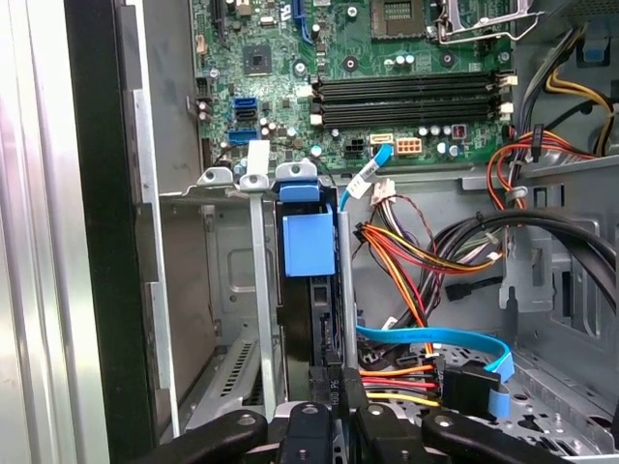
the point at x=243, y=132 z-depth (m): 0.291
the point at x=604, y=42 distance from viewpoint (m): 0.299
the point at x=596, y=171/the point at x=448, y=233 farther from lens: point at x=448, y=233
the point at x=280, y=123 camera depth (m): 0.294
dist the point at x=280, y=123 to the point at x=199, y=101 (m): 0.063
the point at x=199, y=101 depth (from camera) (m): 0.287
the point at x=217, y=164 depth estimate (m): 0.294
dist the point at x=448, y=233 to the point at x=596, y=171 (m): 0.092
